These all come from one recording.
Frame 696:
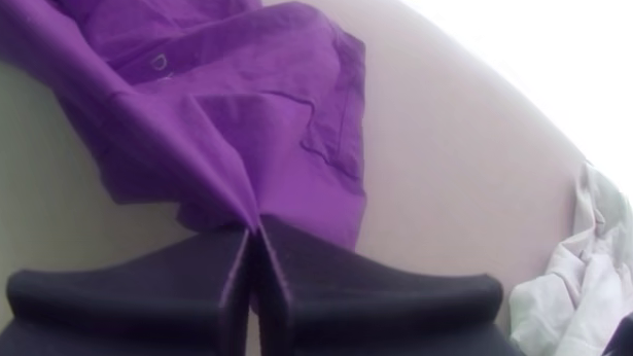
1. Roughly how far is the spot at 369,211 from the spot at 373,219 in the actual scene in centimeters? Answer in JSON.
{"estimate_cm": 0.7}
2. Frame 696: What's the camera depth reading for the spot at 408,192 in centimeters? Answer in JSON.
{"estimate_cm": 29.0}
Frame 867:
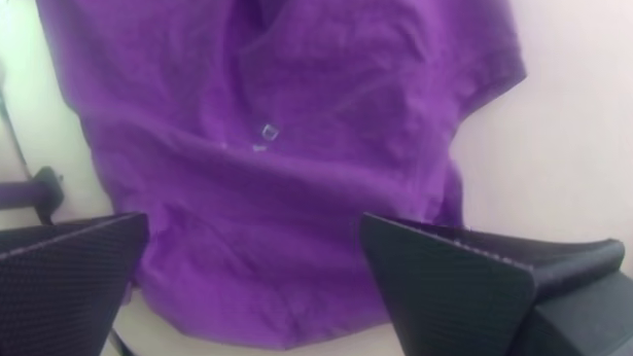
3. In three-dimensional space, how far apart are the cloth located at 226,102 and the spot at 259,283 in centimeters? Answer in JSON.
{"estimate_cm": 13.3}
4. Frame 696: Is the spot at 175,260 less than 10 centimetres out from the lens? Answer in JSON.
{"estimate": true}
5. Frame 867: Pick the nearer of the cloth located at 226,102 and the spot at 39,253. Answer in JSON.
{"estimate": "spot at 39,253"}
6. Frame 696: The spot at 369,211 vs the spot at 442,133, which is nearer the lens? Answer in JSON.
{"estimate": "spot at 369,211"}
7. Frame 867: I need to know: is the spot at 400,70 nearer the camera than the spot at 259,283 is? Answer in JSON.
{"estimate": true}
